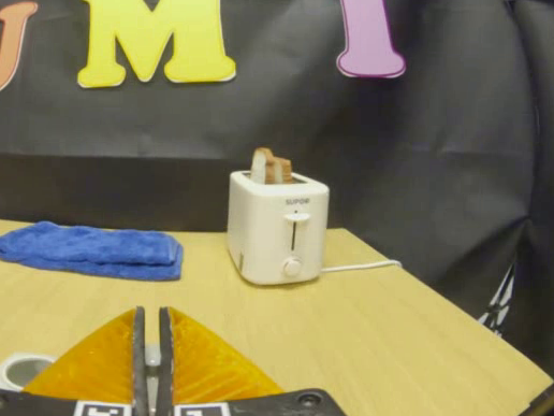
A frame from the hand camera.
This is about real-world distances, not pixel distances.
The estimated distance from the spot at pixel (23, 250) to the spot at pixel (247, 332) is 418 mm.
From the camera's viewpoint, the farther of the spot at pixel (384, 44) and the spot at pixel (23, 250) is the spot at pixel (384, 44).
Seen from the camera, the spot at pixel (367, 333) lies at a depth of 392 mm.
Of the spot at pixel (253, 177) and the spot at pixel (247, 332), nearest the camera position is the spot at pixel (247, 332).
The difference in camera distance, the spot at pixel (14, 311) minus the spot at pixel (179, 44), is -304 mm.
